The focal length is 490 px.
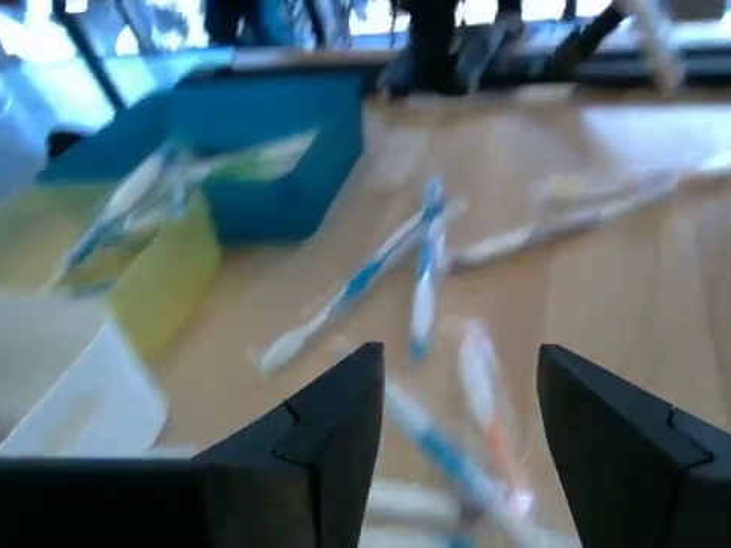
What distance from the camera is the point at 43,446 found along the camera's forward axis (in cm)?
23.4

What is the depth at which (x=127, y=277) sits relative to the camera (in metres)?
0.316

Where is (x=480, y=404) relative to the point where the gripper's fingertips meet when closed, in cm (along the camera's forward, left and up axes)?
(15.3, -4.1, -5.0)

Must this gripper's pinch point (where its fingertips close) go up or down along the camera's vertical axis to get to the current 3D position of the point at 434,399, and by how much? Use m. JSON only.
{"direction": "down", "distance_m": 0.050}

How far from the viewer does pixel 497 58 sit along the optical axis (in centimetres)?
55.3

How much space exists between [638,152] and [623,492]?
1.356 feet

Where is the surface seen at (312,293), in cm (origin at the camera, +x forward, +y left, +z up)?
(36.4, 3.7, -1.4)

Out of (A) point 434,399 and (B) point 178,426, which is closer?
(A) point 434,399

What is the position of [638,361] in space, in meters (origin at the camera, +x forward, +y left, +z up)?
(0.261, -0.153, -0.049)

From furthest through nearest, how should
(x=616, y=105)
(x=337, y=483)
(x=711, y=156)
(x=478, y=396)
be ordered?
(x=616, y=105), (x=711, y=156), (x=478, y=396), (x=337, y=483)

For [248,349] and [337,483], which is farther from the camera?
[248,349]

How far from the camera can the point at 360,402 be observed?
0.079m

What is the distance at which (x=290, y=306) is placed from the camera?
0.359 meters

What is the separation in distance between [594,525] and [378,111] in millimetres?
545

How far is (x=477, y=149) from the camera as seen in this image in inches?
18.23

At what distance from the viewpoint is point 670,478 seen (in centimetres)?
5.6

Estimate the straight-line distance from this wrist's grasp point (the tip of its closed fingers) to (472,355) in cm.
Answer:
18.5

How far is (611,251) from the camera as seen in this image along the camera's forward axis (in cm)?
32.8

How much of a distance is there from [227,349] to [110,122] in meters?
0.319

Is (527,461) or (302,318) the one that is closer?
(527,461)

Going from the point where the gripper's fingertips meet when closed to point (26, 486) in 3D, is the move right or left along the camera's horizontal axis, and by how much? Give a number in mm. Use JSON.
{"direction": "left", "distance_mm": 45}

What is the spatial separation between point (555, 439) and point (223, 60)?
0.813 metres

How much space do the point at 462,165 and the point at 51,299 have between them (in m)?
0.329

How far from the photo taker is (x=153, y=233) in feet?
1.200

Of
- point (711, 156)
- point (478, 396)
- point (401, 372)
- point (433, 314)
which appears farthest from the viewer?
point (711, 156)

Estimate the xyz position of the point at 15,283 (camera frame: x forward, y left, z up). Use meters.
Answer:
(0.435, 0.288, -0.008)

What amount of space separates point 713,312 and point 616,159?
0.178 metres
